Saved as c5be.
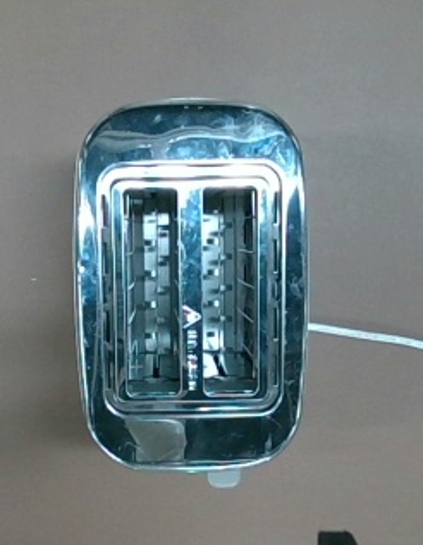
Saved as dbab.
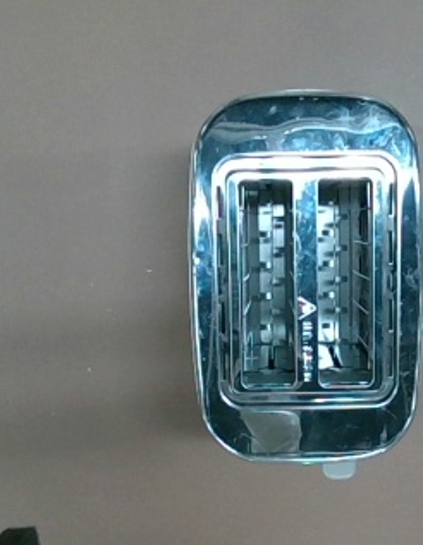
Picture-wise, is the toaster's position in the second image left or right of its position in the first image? right
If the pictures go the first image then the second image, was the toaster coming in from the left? yes
